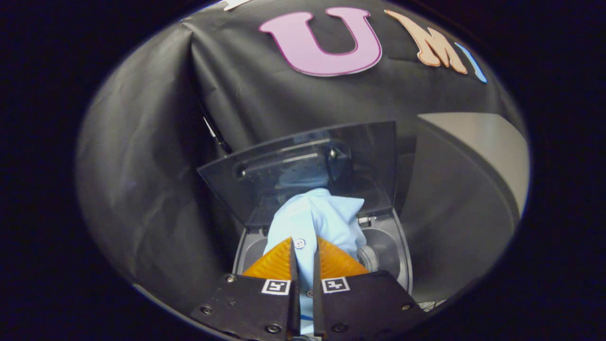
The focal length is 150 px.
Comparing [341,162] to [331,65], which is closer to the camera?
[341,162]

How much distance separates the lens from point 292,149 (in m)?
0.220

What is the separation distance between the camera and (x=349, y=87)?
0.337 metres

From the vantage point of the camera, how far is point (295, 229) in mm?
138

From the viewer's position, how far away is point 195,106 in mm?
310

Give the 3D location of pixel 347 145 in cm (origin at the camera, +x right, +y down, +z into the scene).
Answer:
(5.8, -5.2, 21.3)

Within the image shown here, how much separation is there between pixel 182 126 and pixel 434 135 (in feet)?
1.663

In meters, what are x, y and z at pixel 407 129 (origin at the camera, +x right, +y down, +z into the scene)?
(0.319, -0.172, 0.397)

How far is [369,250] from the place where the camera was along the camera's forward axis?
28.9 centimetres

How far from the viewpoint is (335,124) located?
41.9 cm

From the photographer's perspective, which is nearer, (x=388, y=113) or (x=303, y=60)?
(x=303, y=60)

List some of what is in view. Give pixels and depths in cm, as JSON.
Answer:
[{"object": "small square black-and-white marker", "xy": [276, 286], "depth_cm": 6.0}]

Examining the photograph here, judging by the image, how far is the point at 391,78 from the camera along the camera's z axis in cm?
29.3

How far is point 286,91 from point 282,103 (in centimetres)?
4.3

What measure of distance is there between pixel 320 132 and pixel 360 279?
195 mm

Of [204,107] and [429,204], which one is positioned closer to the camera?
[429,204]

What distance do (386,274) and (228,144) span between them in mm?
521

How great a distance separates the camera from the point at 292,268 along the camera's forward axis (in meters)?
0.088
